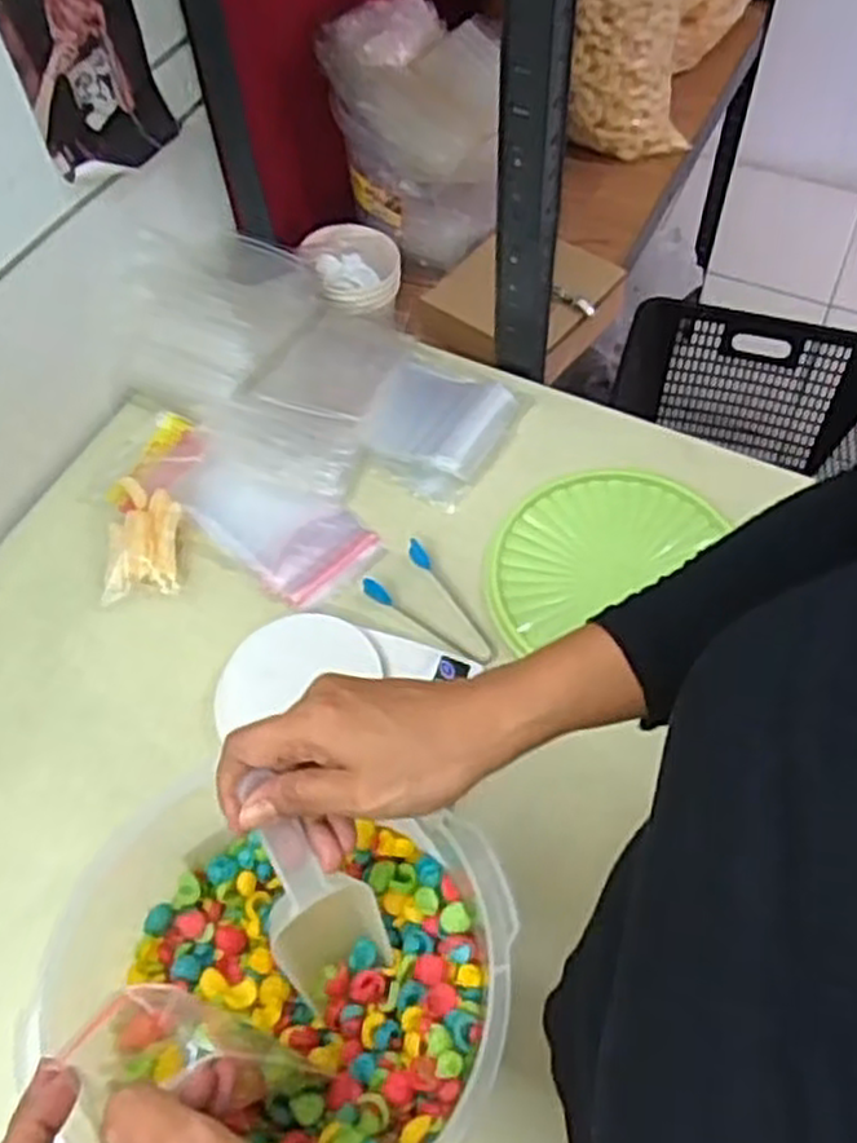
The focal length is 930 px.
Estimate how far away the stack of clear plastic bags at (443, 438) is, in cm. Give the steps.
Edge pixels: (495, 378), (416, 493)
Actual size ≈ 12.2 cm
Size in pixels = √((495 - 416)² + (493 - 378)²) = 140 px
Depth = focal length × actual size / size in pixels = 930 × 12.2 / 140 = 81.0 cm
